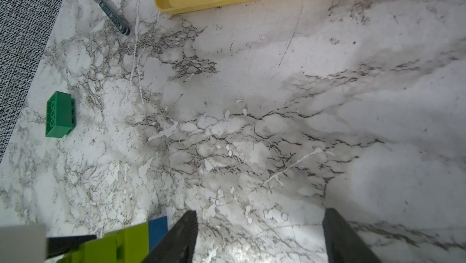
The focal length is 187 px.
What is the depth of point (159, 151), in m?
0.21
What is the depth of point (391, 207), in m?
0.11
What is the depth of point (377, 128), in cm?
12.2
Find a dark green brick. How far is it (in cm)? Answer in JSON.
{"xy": [60, 114], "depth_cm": 29.5}
